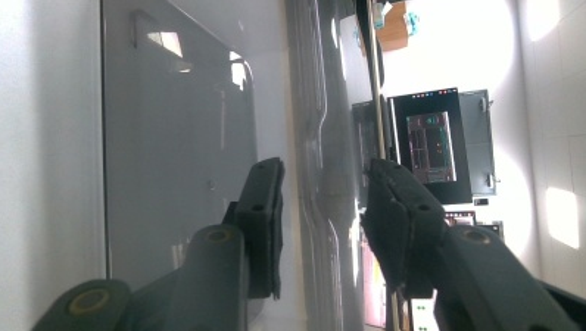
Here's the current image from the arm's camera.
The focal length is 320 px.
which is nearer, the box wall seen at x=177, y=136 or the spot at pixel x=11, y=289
The spot at pixel x=11, y=289.
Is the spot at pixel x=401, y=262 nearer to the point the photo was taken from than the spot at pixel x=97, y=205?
Yes.
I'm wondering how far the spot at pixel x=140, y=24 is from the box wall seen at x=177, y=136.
~6.3 cm.
